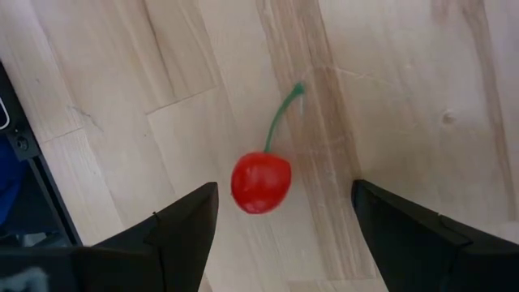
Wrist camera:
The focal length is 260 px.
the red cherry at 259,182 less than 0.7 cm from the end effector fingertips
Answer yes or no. no
